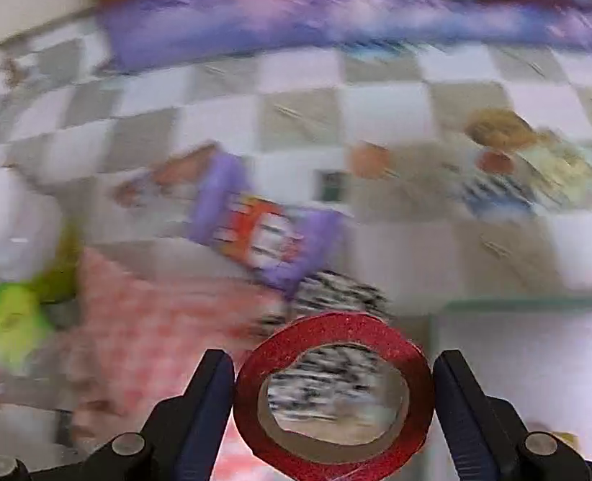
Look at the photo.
distance from camera to the white-capped bottle at (4, 220) ... 199 mm.
greater camera distance (the checkered tablecloth at (476, 91), the pink checked cloth at (159, 328)) ... The checkered tablecloth.
distance between the pink checked cloth at (159, 328) and the red glitter tape roll at (335, 400) ... 100 mm.
less depth (the purple packet at (260, 227) vs the surface at (477, 168)) ... The purple packet at (260, 227).
which nearer the surface at (56, 23) or the red glitter tape roll at (335, 400) ... The red glitter tape roll at (335, 400).
the surface at (140, 222) z-depth ... 303 mm.
spatial distance the surface at (130, 333) to the white-capped bottle at (4, 220) ... 92 mm.
